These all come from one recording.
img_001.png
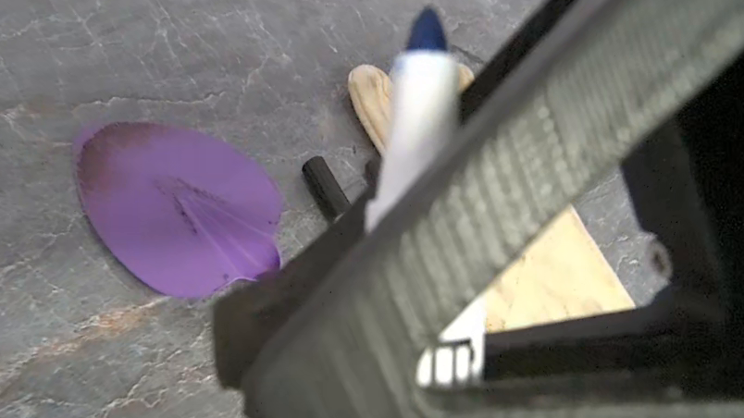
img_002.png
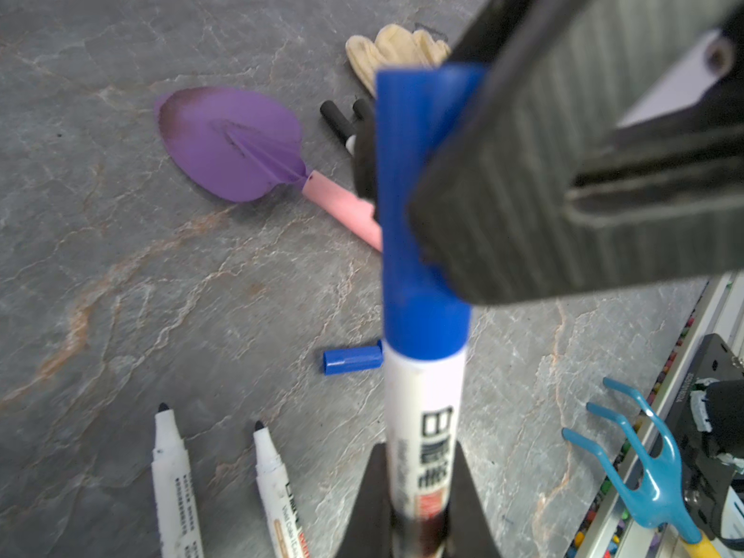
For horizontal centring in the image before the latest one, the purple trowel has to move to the right.
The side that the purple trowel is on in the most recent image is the left.
